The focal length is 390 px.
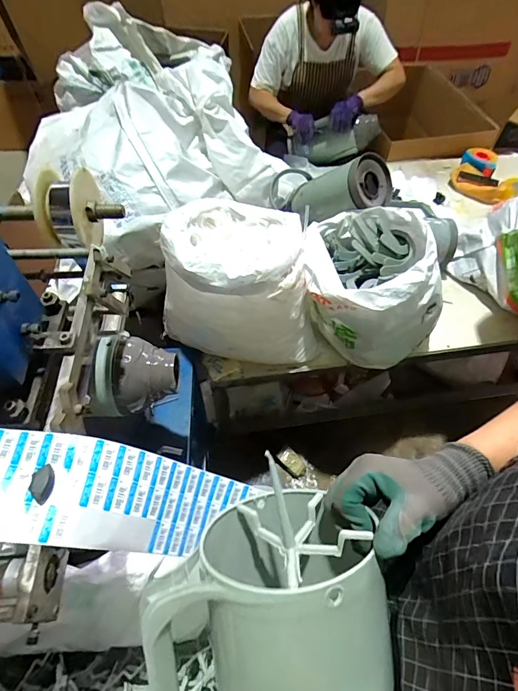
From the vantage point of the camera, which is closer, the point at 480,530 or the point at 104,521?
the point at 480,530

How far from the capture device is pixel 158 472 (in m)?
0.487

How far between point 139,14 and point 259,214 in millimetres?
1415

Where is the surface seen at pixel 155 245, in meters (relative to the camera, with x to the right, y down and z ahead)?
(-0.303, -0.291, 1.141)

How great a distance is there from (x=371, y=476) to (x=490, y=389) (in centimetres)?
166.7

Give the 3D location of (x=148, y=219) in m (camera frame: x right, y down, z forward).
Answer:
(-0.308, -0.351, 1.090)

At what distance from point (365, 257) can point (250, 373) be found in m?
0.459

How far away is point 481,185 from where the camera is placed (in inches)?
65.20

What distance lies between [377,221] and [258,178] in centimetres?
41.3

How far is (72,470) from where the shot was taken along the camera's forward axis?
1.379 ft

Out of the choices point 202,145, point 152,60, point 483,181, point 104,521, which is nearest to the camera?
point 104,521

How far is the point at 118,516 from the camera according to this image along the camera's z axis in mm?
434

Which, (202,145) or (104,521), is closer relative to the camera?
(104,521)

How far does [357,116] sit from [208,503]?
169.5cm

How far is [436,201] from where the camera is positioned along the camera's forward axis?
1.587m

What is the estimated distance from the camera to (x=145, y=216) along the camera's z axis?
108.5 cm

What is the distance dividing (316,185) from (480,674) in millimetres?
1285

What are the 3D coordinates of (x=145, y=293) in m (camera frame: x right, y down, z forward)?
(-0.396, -0.182, 1.357)

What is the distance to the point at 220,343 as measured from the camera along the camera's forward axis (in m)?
1.025

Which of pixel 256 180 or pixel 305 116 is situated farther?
pixel 305 116

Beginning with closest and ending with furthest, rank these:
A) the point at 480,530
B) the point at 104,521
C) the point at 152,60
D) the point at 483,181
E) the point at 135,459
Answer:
the point at 480,530
the point at 104,521
the point at 135,459
the point at 152,60
the point at 483,181

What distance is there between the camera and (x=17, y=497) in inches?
15.67

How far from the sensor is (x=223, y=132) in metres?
1.184
